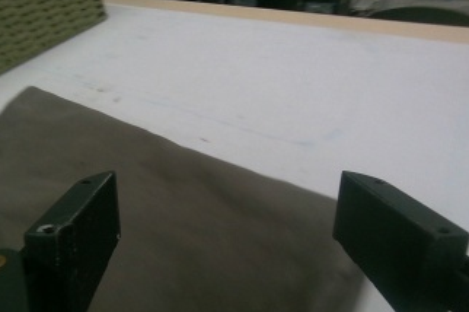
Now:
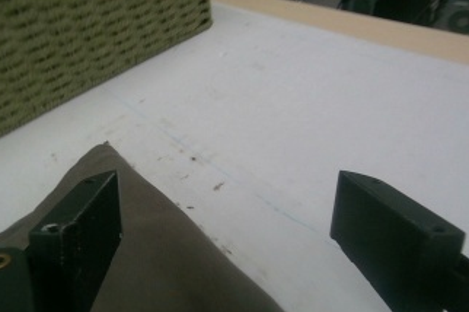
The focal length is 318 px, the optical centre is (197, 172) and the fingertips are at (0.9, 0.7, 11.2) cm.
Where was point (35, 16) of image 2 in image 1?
out of view
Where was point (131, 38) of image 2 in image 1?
[43, 27]
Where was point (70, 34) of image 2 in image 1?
out of view
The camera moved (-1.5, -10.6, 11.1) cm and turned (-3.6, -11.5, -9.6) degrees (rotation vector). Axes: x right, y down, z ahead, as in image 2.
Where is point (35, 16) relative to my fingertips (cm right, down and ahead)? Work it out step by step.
Same point in image 1: out of view, so can't triangulate
Depth ≈ 25.3 cm
Right of the camera ≈ -13.0 cm
Down from the camera ≈ -12.6 cm
Offset = (right, down, depth) - fingertips = (-13.0, -12.6, 25.3) - (0.9, 0.7, 11.2) = (-13.9, -13.3, 14.1) cm
Between the fingers? no
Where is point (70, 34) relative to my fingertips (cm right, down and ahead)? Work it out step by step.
Same point in image 1: out of view, so can't triangulate
Depth ≈ 27.6 cm
Right of the camera = (x - centre x) · depth / focal length = (70 - 197) · 27.6 / 318 = -11.0 cm
Down from the camera = (y - centre y) · depth / focal length = (34 - 172) · 27.6 / 318 = -12.0 cm
Offset = (right, down, depth) - fingertips = (-11.0, -12.0, 27.6) - (0.9, 0.7, 11.2) = (-11.9, -12.7, 16.4) cm
Between the fingers? no
